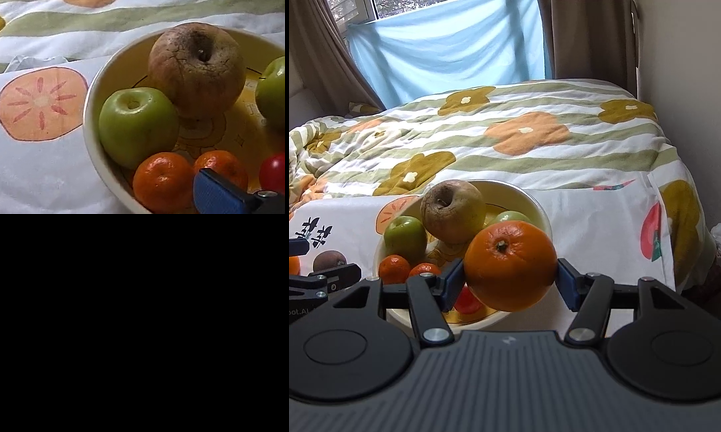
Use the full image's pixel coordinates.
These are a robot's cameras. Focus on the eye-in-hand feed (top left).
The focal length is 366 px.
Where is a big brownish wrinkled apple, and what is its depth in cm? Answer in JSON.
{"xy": [197, 71], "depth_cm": 23.6}
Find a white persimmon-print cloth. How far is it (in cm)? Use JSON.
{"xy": [38, 184], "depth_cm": 25.7}
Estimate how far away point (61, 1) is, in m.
0.74
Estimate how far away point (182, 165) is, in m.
0.20
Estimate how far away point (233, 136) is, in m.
0.26
